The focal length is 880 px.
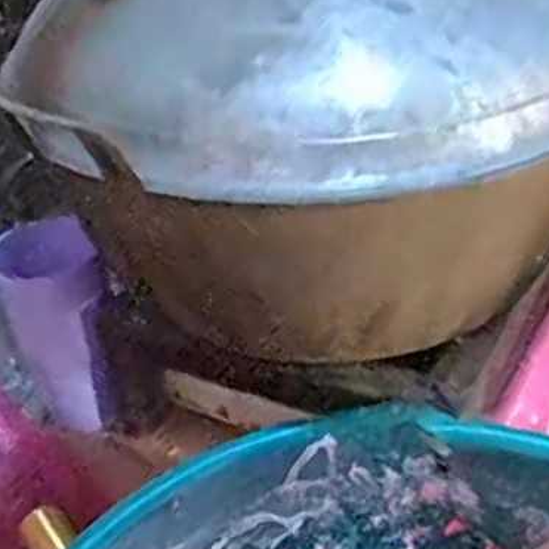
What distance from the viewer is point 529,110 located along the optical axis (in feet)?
1.647

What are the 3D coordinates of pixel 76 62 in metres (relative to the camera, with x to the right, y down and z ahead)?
(-0.123, -0.132, 0.557)

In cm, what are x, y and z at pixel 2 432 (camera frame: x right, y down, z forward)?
(-23.5, 13.7, 78.3)

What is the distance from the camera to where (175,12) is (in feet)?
1.803

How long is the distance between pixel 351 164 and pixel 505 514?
0.792 ft

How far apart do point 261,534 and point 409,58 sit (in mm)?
307

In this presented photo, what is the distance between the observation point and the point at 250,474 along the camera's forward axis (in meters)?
0.536

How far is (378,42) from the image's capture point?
509 mm

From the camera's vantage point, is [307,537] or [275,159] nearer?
[275,159]

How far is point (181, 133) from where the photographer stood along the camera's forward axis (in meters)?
0.497

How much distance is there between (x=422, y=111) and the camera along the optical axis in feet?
1.592

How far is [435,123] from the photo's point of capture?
0.485 m

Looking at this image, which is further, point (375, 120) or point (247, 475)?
point (247, 475)

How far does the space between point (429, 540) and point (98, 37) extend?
0.387 meters

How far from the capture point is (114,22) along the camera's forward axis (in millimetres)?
560

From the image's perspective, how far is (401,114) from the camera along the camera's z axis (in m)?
0.484

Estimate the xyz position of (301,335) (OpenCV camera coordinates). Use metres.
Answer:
(0.019, 0.043, 0.616)

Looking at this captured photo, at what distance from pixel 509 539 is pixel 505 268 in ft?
0.597

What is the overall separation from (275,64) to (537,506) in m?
0.306

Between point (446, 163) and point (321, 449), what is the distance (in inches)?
7.58
